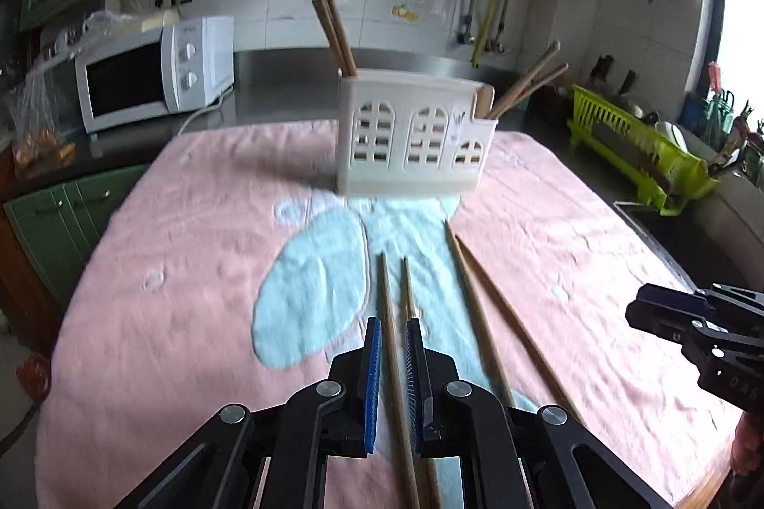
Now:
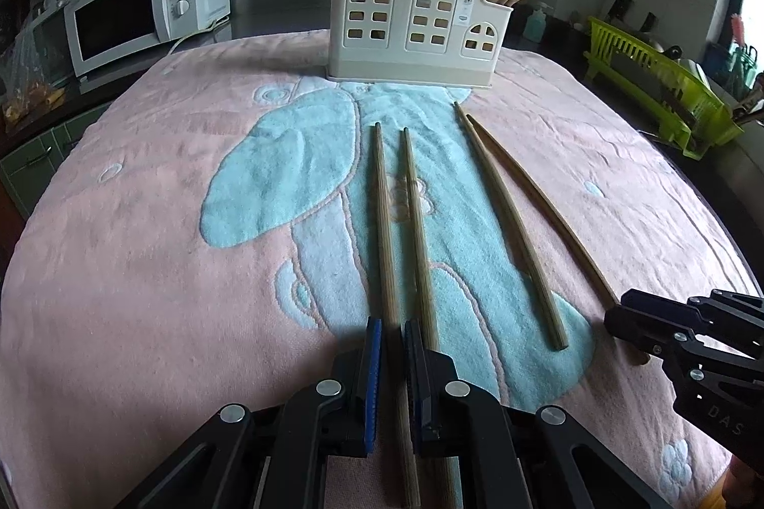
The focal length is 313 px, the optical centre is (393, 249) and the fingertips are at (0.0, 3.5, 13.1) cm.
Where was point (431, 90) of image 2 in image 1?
[426, 206]
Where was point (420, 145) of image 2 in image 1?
[417, 274]
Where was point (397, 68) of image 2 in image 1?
[396, 185]
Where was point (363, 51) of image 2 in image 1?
[367, 171]
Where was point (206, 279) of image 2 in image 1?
[269, 394]
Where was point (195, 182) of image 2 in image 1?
[241, 307]
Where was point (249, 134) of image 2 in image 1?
[277, 259]
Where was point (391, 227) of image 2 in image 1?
[397, 351]
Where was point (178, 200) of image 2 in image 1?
[230, 323]
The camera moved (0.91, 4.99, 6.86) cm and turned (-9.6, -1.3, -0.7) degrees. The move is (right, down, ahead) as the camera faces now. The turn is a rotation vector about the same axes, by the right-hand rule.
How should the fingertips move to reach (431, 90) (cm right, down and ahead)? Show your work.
In image 1: (426, 206)
Lens distortion: too large to triangulate
Estimated depth ≈ 28.7 cm
Right of the camera ≈ 3.9 cm
Down from the camera ≈ -16.1 cm
Offset = (right, down, depth) - fingertips = (3.9, -16.1, 28.7) - (0.0, 3.5, 13.1) = (3.9, -19.6, 15.6) cm
Is that point where the fingertips would close? no
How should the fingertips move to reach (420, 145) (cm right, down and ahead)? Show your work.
In image 1: (417, 274)
Lens distortion: small
Corrected for the turn = (417, 274) rotated by (9.6, 1.3, 0.7) degrees = (424, 222)
Parallax in y = 222 - 145 = 77 px
Pixels from centre = 222 - 249 = -27 px
Depth = (focal length × move down - pixels from centre × move ahead) / parallax = (313 × 4.99 - (-27) × 6.86) / 77 = (1561.87 - (-185.22)) / 77 = 1747.09 / 77 = 22.7 cm
Right of the camera ≈ 2.1 cm
Down from the camera ≈ -7.8 cm
Offset = (right, down, depth) - fingertips = (2.1, -7.8, 22.7) - (0.0, 3.5, 13.1) = (2.1, -11.3, 9.6) cm
Is that point where the fingertips would close? no
